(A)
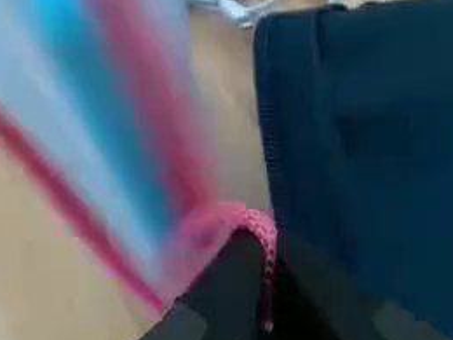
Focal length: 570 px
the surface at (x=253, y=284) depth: 8 cm
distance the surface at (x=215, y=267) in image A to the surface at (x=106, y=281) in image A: 15 cm
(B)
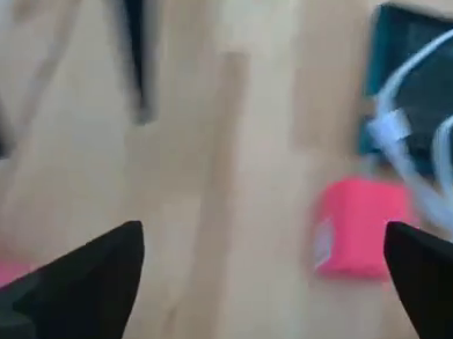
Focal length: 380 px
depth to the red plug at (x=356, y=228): 16 cm
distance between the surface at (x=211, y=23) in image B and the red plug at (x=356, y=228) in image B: 14 cm
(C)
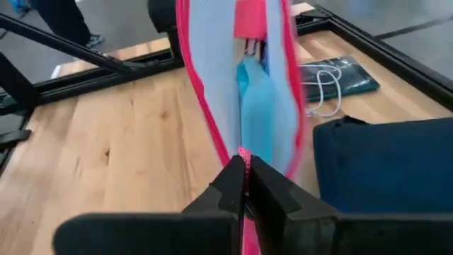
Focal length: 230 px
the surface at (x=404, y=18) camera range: 189 cm
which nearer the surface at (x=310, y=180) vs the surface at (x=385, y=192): the surface at (x=385, y=192)
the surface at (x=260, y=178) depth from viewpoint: 8 cm
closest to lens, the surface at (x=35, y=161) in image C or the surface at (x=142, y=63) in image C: the surface at (x=35, y=161) in image C
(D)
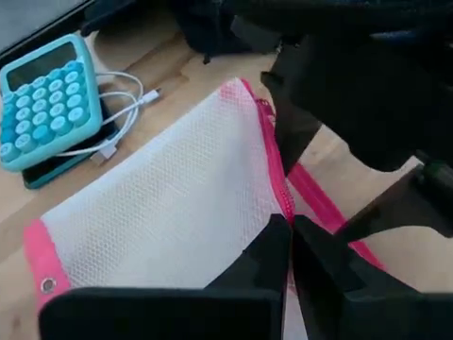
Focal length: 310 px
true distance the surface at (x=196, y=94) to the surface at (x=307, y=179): 16 cm
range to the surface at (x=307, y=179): 26 cm
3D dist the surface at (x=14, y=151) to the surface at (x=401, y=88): 35 cm
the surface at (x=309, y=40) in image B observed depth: 22 cm
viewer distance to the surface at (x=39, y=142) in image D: 31 cm
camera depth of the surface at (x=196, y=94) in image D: 35 cm
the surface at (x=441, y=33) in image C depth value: 168 cm
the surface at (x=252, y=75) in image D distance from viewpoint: 34 cm
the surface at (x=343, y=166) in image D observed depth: 26 cm
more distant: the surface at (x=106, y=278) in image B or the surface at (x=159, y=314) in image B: the surface at (x=159, y=314) in image B
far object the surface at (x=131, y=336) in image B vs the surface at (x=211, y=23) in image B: the surface at (x=211, y=23) in image B
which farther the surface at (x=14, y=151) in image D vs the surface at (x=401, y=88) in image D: the surface at (x=14, y=151) in image D
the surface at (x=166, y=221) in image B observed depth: 18 cm
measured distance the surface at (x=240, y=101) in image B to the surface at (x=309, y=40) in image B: 6 cm
